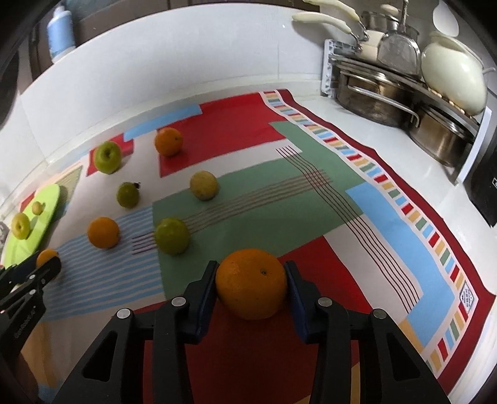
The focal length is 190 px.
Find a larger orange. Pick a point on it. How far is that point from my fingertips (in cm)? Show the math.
Where the fingertips would meet: pixel (252, 266), depth ≈ 12.9 cm
Larger orange: pixel (251, 283), depth ≈ 9.2 cm
Ahead = object depth - fingertip depth = 9.2 - 12.9 = -3.7 cm
Right of the fingertips ≈ -0.1 cm
Down from the fingertips ≈ -0.2 cm
Distance = √(ahead² + right² + down²) = √((-3.7)² + (-0.1)² + (-0.2)²) = 3.7 cm
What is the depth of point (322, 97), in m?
0.408
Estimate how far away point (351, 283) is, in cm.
12.2
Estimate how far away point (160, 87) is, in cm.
28.7
